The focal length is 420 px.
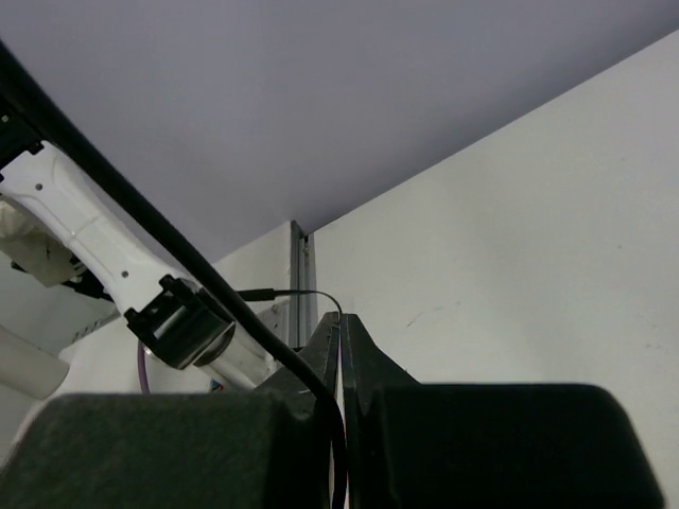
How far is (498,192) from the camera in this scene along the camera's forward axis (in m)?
0.505

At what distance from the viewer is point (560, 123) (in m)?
0.527

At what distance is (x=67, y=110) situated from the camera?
0.582 metres

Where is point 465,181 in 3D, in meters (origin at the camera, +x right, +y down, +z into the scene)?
(0.160, -0.101, 0.553)

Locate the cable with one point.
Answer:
[259,295]

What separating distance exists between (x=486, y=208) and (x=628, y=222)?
0.492 ft

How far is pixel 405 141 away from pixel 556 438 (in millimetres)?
641

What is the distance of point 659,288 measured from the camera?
32.8 cm

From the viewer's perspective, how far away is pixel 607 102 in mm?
508

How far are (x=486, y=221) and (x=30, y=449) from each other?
491 millimetres

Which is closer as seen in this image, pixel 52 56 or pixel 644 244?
pixel 644 244

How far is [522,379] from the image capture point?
1.117 feet

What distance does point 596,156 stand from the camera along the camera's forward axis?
18.06 inches

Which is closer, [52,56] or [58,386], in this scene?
[52,56]

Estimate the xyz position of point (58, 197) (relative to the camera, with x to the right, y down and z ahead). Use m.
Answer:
(-0.275, -0.058, 0.397)

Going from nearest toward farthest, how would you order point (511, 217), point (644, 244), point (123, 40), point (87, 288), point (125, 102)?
point (644, 244)
point (511, 217)
point (123, 40)
point (125, 102)
point (87, 288)

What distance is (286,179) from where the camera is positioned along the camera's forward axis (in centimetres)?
67.0

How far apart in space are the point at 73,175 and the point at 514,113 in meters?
0.578
